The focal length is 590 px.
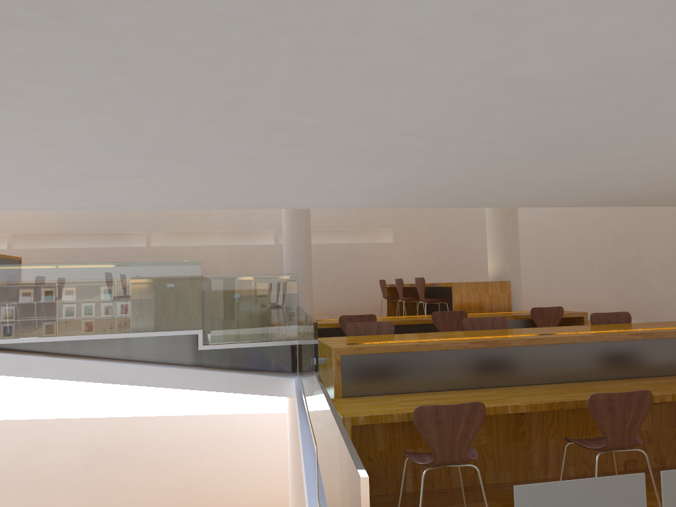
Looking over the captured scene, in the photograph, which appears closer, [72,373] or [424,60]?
[424,60]

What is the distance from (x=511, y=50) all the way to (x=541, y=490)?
1.62m

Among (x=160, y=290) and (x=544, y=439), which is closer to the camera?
(x=544, y=439)

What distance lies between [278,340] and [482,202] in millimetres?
5227

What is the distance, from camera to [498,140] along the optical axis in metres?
1.00

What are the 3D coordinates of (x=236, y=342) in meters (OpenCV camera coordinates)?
(-1.15, 1.00, 6.60)

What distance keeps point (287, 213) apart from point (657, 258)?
496 centimetres

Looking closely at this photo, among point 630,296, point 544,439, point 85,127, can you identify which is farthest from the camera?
point 630,296

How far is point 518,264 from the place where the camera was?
25.7ft

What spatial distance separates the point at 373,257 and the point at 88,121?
32.9 feet

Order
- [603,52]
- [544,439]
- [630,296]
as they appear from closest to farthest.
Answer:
1. [603,52]
2. [544,439]
3. [630,296]

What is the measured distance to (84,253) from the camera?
9870 mm

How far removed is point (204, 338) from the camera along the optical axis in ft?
21.4

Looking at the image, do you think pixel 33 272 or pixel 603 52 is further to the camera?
pixel 33 272

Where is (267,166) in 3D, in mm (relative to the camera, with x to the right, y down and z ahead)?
(-140, -172, 1158)

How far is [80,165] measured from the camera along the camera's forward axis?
43.1 inches

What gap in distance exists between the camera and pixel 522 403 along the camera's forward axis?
3333 mm

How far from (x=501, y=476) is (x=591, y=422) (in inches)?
28.7

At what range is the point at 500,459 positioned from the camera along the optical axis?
3.79 metres

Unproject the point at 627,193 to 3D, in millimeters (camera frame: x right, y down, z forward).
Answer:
(837, -173, 1693)

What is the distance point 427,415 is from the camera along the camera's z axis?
9.66ft

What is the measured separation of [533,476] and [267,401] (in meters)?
7.14

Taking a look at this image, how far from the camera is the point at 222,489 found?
33.0 ft
